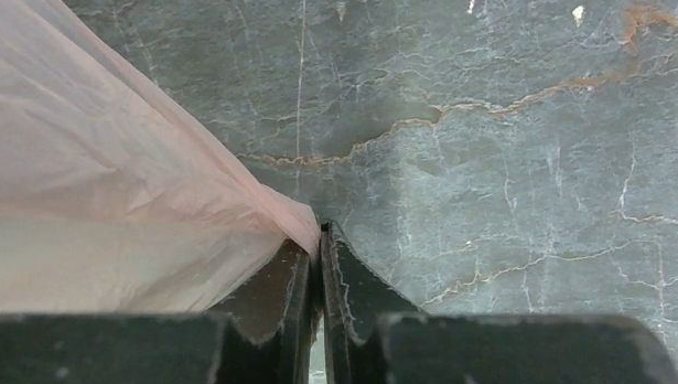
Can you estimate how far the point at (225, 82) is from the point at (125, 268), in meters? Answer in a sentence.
Between the point at (125, 268) and the point at (225, 82), the distance is 0.069 m.
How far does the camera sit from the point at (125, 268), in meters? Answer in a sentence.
In this image, the depth of the point at (125, 268) is roughly 0.154 m.
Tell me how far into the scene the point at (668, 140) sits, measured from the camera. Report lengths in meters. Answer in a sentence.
In this image, the depth of the point at (668, 140) is roughly 0.157 m.
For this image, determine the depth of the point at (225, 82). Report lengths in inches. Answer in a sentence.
The depth of the point at (225, 82) is 5.7 in.
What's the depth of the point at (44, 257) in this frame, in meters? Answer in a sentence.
The point at (44, 257) lies at roughly 0.152 m from the camera.
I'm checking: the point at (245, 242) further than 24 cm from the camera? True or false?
False
